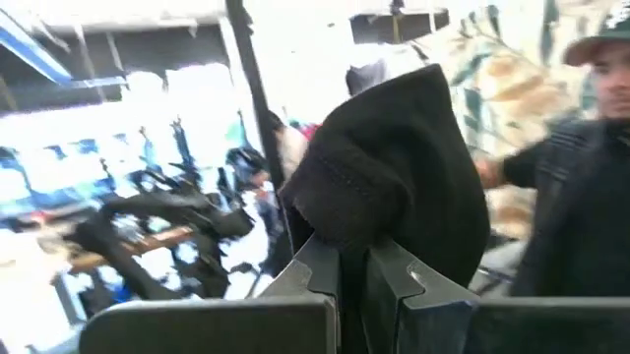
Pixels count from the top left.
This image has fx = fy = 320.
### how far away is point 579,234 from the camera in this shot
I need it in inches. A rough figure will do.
28 in

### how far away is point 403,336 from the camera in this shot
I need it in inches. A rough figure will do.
2 in

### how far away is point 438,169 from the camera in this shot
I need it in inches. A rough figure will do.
4 in

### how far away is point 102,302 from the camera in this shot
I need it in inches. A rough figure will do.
94 in

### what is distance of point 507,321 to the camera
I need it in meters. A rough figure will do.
0.04 m

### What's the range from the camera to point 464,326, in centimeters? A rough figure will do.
4 cm

